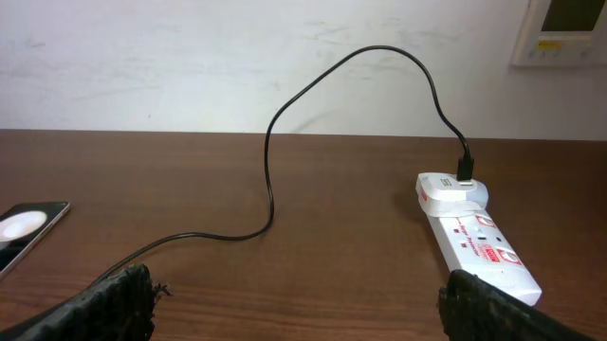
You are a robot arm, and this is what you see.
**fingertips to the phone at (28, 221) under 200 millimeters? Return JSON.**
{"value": false}

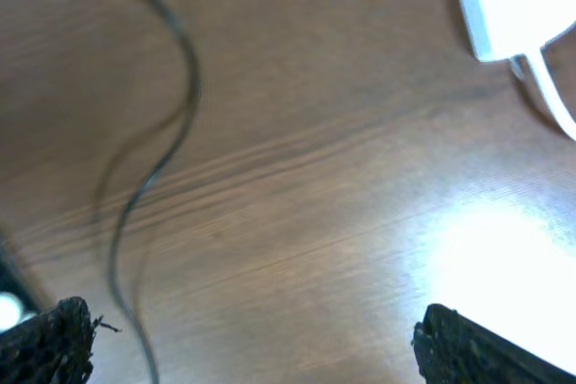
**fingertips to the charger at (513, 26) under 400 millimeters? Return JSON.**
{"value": true}

